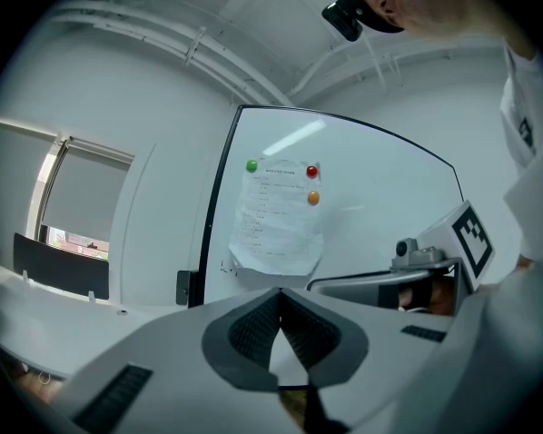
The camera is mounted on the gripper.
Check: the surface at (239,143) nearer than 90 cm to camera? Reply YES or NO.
YES
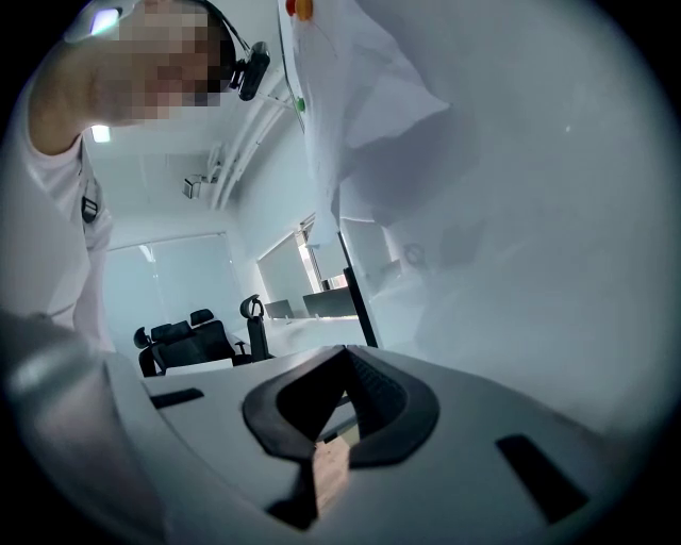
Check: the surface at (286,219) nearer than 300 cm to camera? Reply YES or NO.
YES
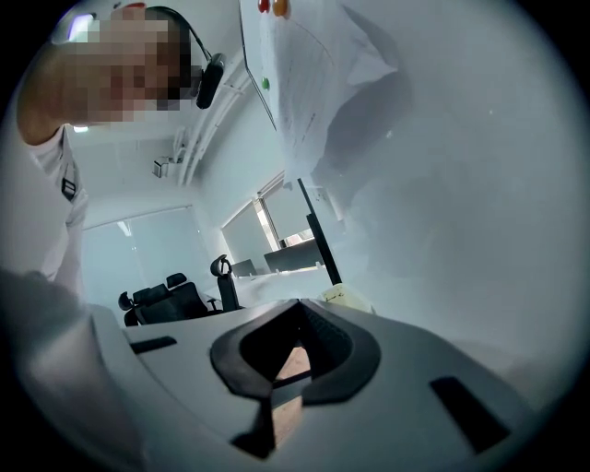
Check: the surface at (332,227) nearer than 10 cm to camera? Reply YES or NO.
NO
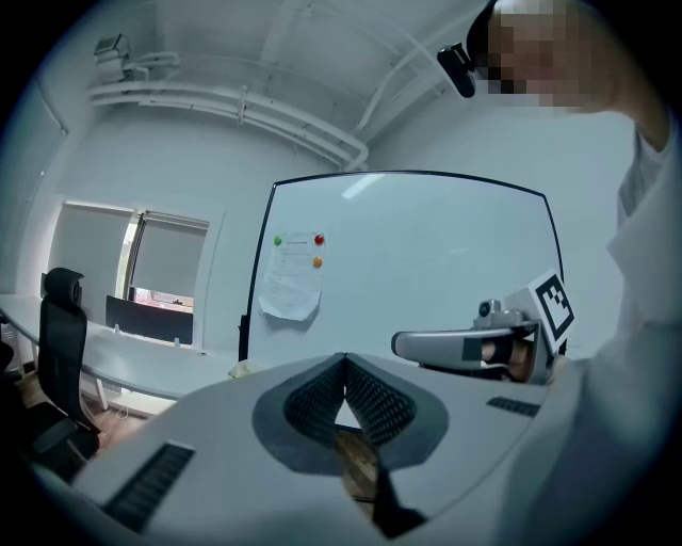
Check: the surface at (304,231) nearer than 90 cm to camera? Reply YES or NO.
YES
